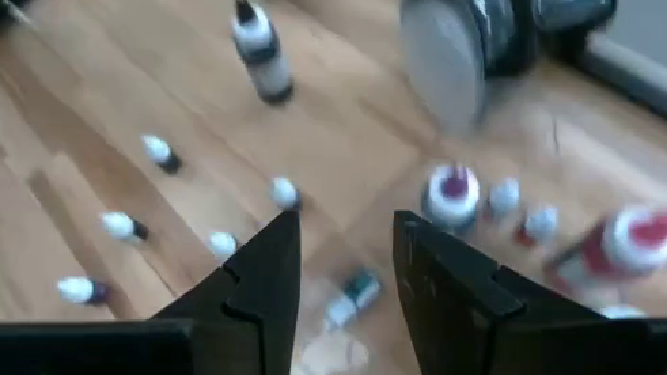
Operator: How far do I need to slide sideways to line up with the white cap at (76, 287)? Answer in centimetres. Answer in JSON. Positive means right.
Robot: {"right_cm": -18.1}
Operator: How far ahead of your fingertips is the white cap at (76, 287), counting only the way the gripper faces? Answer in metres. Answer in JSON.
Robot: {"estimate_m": 0.170}
